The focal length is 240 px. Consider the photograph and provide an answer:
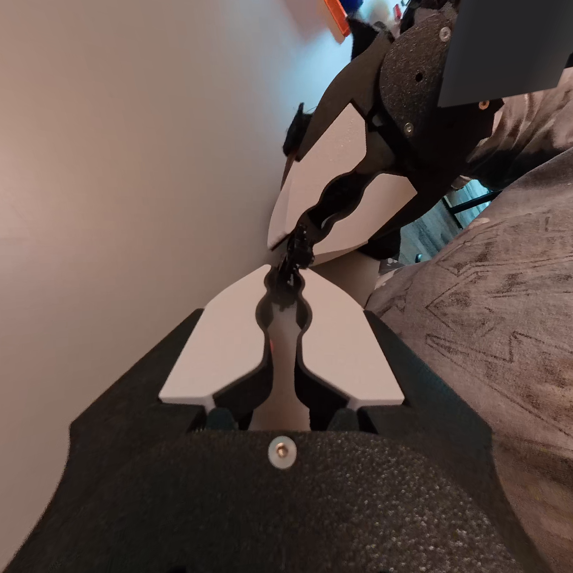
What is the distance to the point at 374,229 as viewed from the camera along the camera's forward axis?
15.5 centimetres

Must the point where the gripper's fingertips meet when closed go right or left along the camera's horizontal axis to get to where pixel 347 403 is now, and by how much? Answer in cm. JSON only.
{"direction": "right", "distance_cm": 1.7}

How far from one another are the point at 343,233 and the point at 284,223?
38 millimetres

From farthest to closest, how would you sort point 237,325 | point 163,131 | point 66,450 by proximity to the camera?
1. point 163,131
2. point 66,450
3. point 237,325

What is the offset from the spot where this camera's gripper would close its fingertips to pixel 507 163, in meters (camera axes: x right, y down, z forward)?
(0.266, -0.137, 0.144)

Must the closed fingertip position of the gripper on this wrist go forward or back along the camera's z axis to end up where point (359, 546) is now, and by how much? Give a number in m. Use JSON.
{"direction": "back", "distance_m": 0.105}

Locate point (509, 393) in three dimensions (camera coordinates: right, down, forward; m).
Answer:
(0.130, 0.062, 0.140)

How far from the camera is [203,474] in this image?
46mm

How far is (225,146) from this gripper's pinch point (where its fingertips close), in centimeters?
14.2

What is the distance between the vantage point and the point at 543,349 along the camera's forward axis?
13.7 centimetres

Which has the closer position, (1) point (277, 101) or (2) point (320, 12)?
(1) point (277, 101)

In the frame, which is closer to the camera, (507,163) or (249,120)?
(249,120)

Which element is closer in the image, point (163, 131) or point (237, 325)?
point (237, 325)

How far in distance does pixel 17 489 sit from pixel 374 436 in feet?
0.514

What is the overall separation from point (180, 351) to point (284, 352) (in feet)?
0.460

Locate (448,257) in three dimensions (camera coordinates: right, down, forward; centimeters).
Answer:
(14.3, -2.6, 21.2)

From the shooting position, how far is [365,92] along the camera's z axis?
0.424 ft

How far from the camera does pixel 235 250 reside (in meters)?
0.196

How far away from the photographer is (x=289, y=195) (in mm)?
145

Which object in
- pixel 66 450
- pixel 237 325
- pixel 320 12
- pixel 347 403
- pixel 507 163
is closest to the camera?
pixel 347 403

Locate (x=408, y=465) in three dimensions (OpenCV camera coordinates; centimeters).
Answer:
(2.4, 3.5, 4.8)

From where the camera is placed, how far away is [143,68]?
17.9cm

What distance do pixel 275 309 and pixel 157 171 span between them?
0.448ft

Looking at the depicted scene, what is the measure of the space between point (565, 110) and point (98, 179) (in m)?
0.417

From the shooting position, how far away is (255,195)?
0.725ft

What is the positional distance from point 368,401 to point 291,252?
82mm

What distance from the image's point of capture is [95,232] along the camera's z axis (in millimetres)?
141
